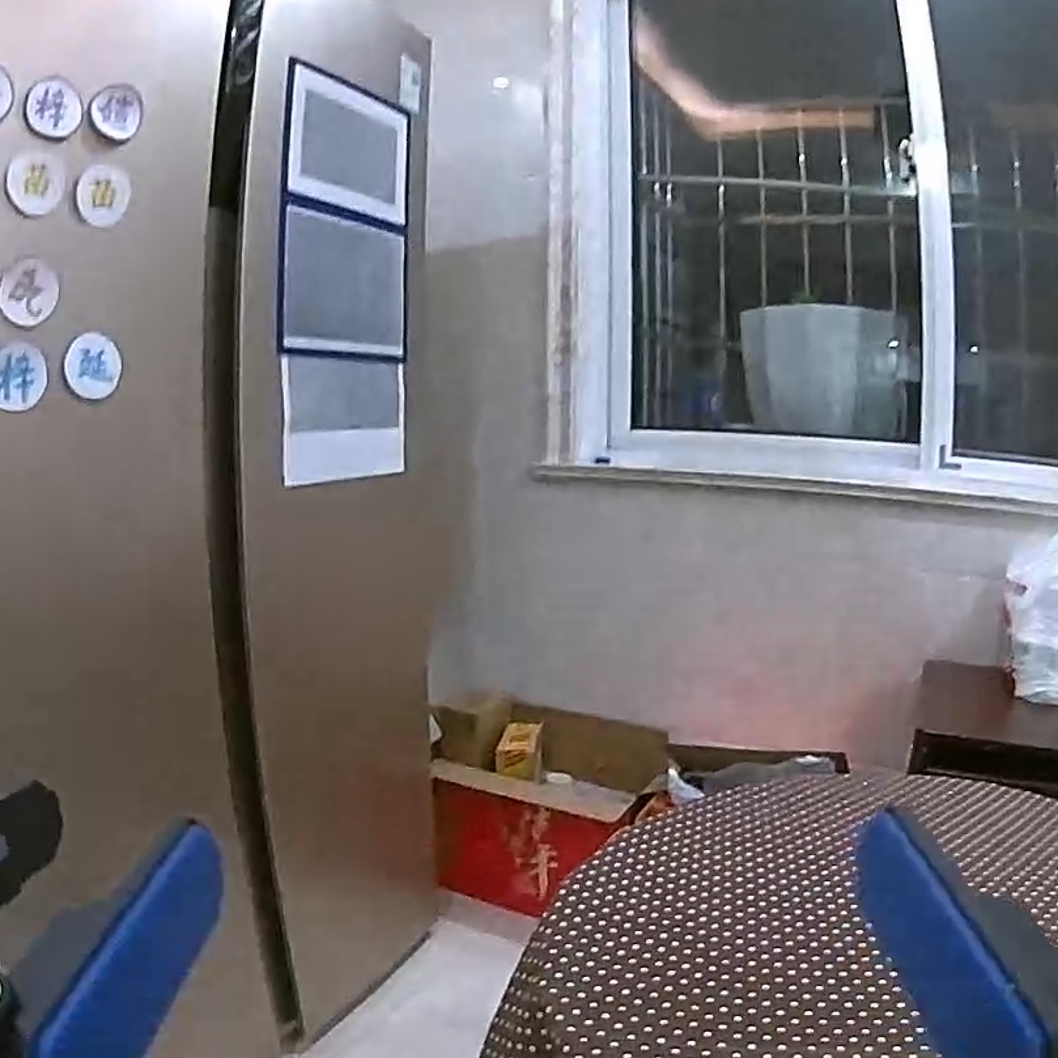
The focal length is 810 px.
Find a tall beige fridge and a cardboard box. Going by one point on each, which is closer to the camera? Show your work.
Tall beige fridge: at (118, 457), depth ≈ 82.5 cm
Cardboard box: at (510, 841), depth ≈ 162.8 cm
Compare the depths: 82.5 < 162.8
Answer: tall beige fridge
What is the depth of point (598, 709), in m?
1.746
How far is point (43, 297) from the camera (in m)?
0.699
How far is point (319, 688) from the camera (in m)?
1.185
